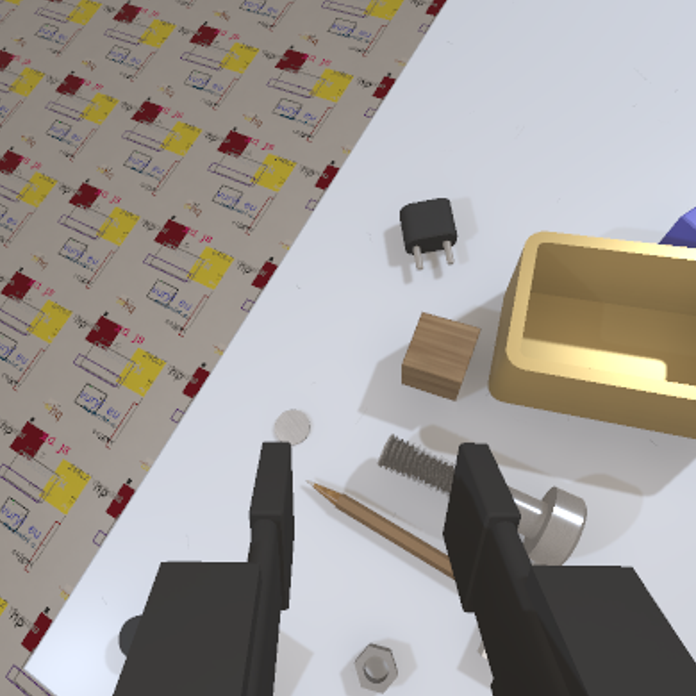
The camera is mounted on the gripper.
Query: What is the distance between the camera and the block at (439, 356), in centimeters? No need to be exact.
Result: 27 centimeters
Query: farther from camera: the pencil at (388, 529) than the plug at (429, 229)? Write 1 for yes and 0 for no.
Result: 0
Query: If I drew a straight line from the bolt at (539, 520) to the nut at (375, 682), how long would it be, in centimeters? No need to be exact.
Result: 11 centimeters
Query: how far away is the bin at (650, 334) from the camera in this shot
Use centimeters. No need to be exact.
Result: 29 centimeters
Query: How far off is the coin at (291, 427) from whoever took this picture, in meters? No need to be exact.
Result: 0.29 meters
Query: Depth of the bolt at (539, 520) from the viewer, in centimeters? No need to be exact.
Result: 23 centimeters
